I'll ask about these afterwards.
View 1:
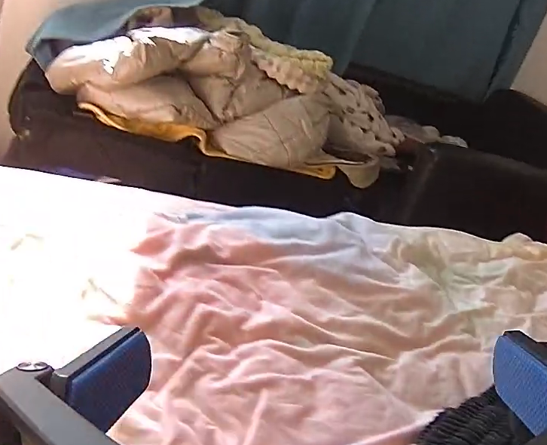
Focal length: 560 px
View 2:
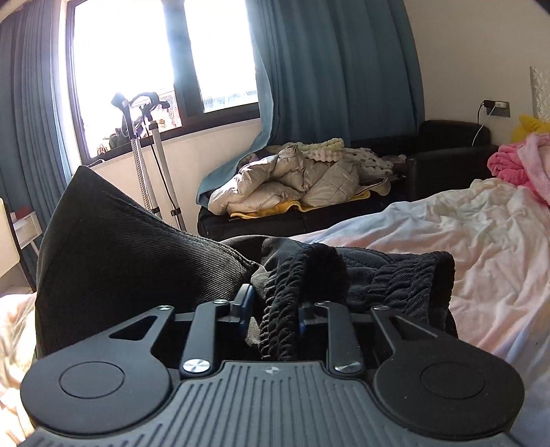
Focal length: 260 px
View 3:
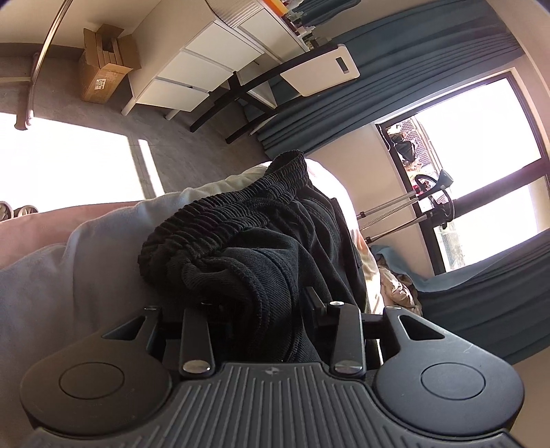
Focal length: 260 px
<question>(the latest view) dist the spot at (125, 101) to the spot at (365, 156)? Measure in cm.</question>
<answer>Approximately 155.6 cm.</answer>
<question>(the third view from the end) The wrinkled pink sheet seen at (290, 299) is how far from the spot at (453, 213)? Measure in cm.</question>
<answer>That's roughly 81.4 cm.</answer>
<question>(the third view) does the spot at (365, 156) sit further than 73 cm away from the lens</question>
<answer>Yep.</answer>
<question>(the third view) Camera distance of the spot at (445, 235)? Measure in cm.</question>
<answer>171.0 cm or so.</answer>
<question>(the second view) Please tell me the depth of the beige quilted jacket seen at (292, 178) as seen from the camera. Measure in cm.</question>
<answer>Estimated at 102.4 cm.</answer>
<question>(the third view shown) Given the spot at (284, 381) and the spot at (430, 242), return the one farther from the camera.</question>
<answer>The spot at (430, 242), by depth.</answer>
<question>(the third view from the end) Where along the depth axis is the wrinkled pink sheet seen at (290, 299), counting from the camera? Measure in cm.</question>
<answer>Maybe 50.4 cm.</answer>
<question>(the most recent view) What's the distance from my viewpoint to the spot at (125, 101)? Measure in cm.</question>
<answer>Its depth is about 95.2 cm.</answer>
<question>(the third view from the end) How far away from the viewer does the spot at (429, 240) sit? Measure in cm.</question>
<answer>The spot at (429, 240) sits about 69.4 cm away.</answer>
